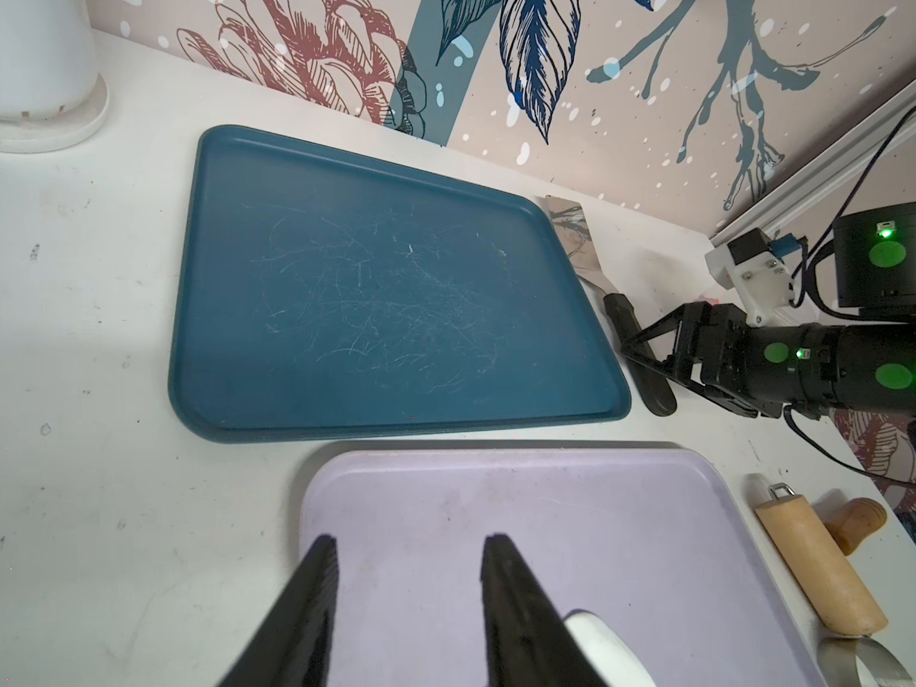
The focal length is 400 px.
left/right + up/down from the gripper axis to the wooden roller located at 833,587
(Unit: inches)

13.7 right, 9.4 down

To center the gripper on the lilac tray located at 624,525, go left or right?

right

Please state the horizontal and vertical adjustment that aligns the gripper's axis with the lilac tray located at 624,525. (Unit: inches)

6.5 right, 7.1 down

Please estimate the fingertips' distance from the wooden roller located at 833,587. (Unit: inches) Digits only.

17.4

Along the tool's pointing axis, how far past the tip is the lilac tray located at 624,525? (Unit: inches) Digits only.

5.7

